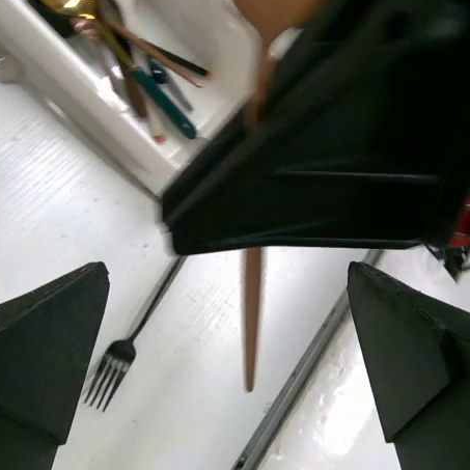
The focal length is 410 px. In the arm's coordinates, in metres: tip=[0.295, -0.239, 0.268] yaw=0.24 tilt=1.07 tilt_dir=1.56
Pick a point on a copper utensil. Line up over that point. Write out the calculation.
Copper utensil: pixel (277, 2)
Going straight down, the gripper lands at: (122, 277)
Error right in the image ≈ -0.002 m
Error up in the image ≈ 0.077 m
Image right, in the arm's axes = (cos(yaw), sin(yaw)) = (cos(0.24), sin(0.24)) = (0.971, 0.238)
Image up, in the arm's axes = (-sin(yaw), cos(yaw)) = (-0.238, 0.971)
Move = error right × image right + error up × image up = -0.002 × (0.971, 0.238) + 0.077 × (-0.238, 0.971) = (-0.020, 0.074) m
Target = tip + move = (0.295, -0.239) + (-0.020, 0.074) = (0.275, -0.165) m
Length of the move = √((-0.020)² + 0.074²) = 0.077 m
Lined up to begin with (within 0.02 m)? 0.077 ≥ 0.02, so no
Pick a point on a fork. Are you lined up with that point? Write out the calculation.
Fork: pixel (116, 361)
Going straight down, the gripper lands at: (122, 277)
Error right in the image ≈ -0.003 m
Error up in the image ≈ -0.076 m
Image right, in the arm's axes = (cos(yaw), sin(yaw)) = (cos(0.24), sin(0.24)) = (0.971, 0.238)
Image up, in the arm's axes = (-sin(yaw), cos(yaw)) = (-0.238, 0.971)
Move = error right × image right + error up × image up = -0.003 × (0.971, 0.238) + (-0.076) × (-0.238, 0.971) = (0.015, -0.075) m
Target = tip + move = (0.295, -0.239) + (0.015, -0.075) = (0.310, -0.314) m
Length of the move = √(0.015² + (-0.075)²) = 0.076 m
Lined up (within 0.02 m)? 0.076 ≥ 0.02, so no
